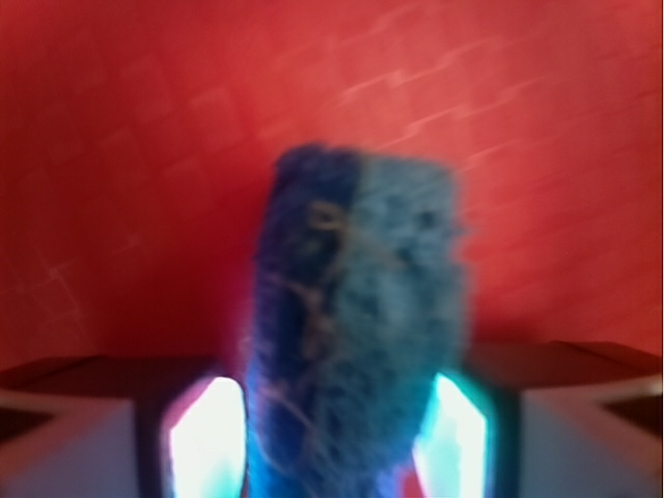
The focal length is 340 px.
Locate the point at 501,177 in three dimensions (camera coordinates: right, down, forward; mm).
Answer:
(37, -15, 67)

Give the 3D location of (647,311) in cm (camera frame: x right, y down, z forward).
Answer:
(8.4, 1.5, 7.8)

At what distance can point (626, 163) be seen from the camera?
0.224ft

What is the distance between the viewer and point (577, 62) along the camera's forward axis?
62mm

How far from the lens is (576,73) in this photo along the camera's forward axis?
63 millimetres

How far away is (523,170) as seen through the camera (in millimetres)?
67

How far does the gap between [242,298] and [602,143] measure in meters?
0.082

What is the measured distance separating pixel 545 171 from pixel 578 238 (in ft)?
0.058

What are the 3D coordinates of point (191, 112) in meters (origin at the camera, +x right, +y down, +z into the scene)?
(-0.022, -0.025, 0.060)

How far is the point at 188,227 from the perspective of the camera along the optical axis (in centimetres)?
6.5

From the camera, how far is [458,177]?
2.59 inches

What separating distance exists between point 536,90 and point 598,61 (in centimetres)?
1.6

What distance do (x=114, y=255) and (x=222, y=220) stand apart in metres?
0.022

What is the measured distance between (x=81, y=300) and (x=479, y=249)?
0.082m

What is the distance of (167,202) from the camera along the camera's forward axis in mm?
64

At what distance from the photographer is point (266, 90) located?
0.060 m

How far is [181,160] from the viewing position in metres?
0.062

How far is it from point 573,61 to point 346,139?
49 mm
